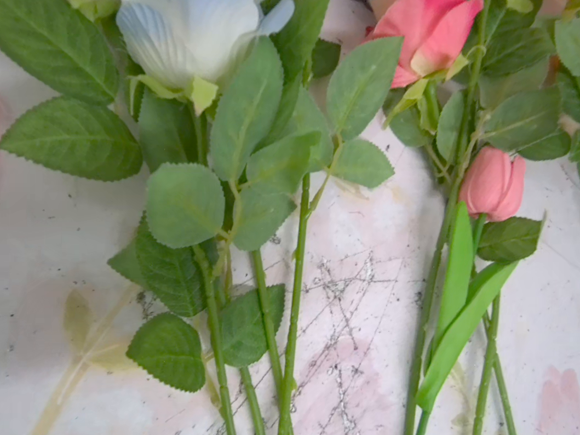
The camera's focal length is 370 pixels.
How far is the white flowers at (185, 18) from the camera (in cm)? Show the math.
Real size: about 7.0 cm
Edge pixels: (116, 18), (289, 18)
Size in the image = 289 - 116 = 173 px
Depth = focal length * real size / size in the image = 370 * 7.0 / 173 = 15.0 cm
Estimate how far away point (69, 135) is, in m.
0.149
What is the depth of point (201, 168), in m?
0.144
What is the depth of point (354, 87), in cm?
21.4
